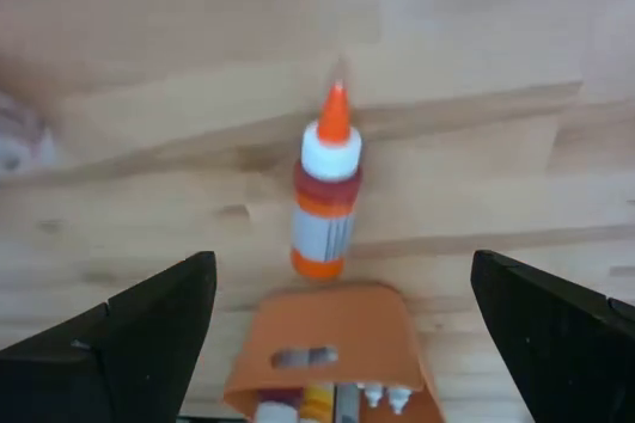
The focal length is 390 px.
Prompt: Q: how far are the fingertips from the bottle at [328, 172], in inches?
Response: about 3 in

